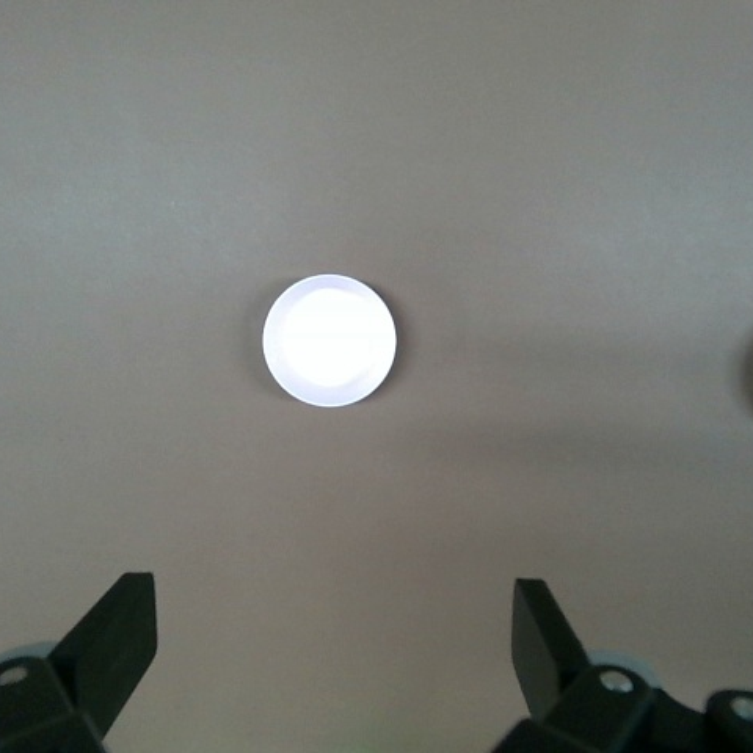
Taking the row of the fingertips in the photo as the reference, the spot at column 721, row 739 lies below it.
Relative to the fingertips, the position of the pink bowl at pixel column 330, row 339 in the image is higher.
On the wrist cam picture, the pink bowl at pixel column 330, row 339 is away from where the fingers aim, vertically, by 3 inches up.
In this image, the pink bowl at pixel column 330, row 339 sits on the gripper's left.
